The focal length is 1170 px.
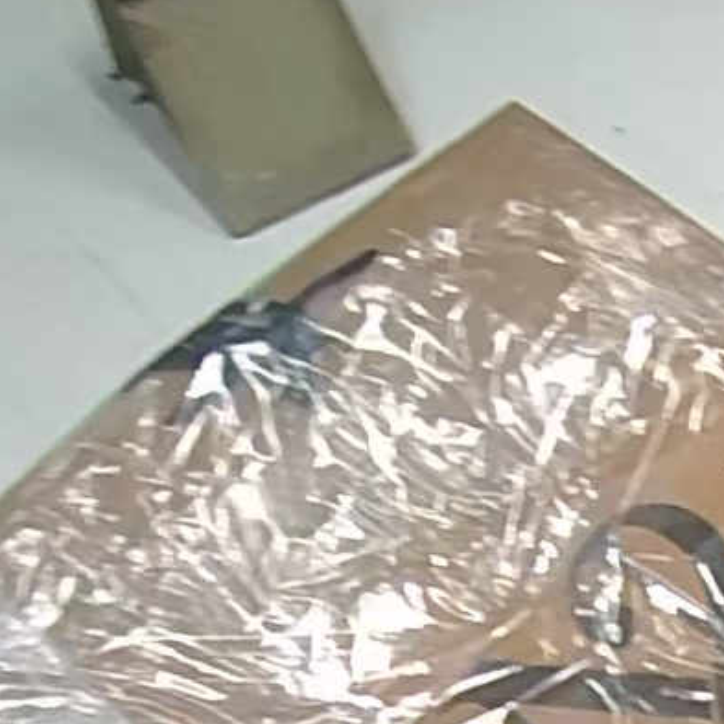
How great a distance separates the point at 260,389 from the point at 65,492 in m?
0.076

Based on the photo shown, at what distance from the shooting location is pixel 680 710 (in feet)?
1.251

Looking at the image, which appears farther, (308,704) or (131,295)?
(131,295)

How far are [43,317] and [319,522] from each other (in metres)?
0.248

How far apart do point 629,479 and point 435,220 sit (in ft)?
0.439

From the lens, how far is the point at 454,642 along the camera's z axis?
0.397m

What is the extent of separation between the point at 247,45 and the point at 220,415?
266 mm

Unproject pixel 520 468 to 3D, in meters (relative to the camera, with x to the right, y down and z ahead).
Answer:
(0.058, 0.039, 0.427)

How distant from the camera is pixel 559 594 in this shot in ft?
1.328

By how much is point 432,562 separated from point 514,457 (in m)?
0.051

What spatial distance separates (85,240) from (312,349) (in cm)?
23.5

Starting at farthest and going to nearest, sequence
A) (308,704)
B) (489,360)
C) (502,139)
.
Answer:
(502,139) > (489,360) > (308,704)

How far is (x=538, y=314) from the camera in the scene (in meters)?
0.458

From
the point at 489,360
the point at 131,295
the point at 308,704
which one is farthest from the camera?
the point at 131,295

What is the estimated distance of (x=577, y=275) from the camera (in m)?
0.472

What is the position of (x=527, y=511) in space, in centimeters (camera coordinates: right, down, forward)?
(6.0, 5.4, 42.1)

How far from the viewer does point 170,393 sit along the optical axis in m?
0.430

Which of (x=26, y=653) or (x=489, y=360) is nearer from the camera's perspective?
(x=26, y=653)

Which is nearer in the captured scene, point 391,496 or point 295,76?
point 391,496

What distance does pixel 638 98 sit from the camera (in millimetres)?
722

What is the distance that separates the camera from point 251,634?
1.302 ft

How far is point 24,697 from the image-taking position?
1.270 feet

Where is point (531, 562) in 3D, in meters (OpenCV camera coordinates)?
(0.060, 0.071, 0.410)
